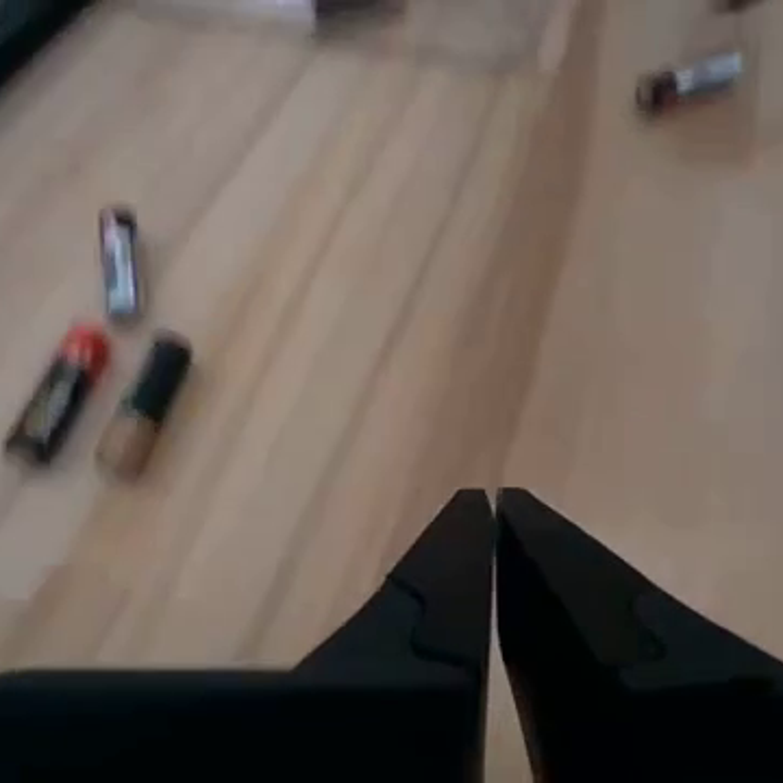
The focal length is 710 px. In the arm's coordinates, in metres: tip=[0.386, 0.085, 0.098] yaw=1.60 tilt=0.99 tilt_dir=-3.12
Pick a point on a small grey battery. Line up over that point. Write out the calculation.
Small grey battery: at (118, 218)
Going straight down, the gripper lands at: (456, 684)
Gap right in the image ≈ -0.123 m
Gap up in the image ≈ 0.162 m
Image right, in the arm's axes = (cos(yaw), sin(yaw)) = (cos(1.60), sin(1.60)) = (-0.029, 1.000)
Image up, in the arm's axes = (-sin(yaw), cos(yaw)) = (-1.000, -0.029)
Move = gap right · image right + gap up · image up = -0.123 · (-0.029, 1.000) + 0.162 · (-1.000, -0.029) = (-0.158, -0.128) m
Target = tip + move = (0.386, 0.085) + (-0.158, -0.128) = (0.228, -0.043) m
Distance to move = √((-0.158)² + (-0.128)²) = 0.203 m
Lined up to begin with (within 0.02 m)? 0.203 ≥ 0.02, so no
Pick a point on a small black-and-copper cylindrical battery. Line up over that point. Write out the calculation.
Small black-and-copper cylindrical battery: at (133, 431)
Going straight down, the gripper lands at: (456, 684)
Gap right in the image ≈ -0.097 m
Gap up in the image ≈ 0.070 m
Image right, in the arm's axes = (cos(yaw), sin(yaw)) = (cos(1.60), sin(1.60)) = (-0.029, 1.000)
Image up, in the arm's axes = (-sin(yaw), cos(yaw)) = (-1.000, -0.029)
Move = gap right · image right + gap up · image up = -0.097 · (-0.029, 1.000) + 0.070 · (-1.000, -0.029) = (-0.067, -0.099) m
Target = tip + move = (0.386, 0.085) + (-0.067, -0.099) = (0.319, -0.014) m
Distance to move = √((-0.067)² + (-0.099)²) = 0.120 m
Lined up to begin with (within 0.02 m)? 0.120 ≥ 0.02, so no
